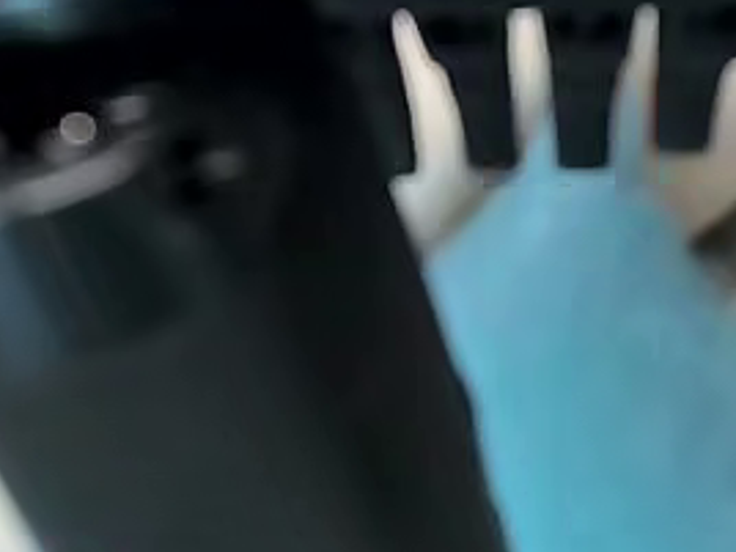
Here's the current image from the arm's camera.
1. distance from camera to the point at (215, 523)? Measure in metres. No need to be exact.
About 0.08 m.
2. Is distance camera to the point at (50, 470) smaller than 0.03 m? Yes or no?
No
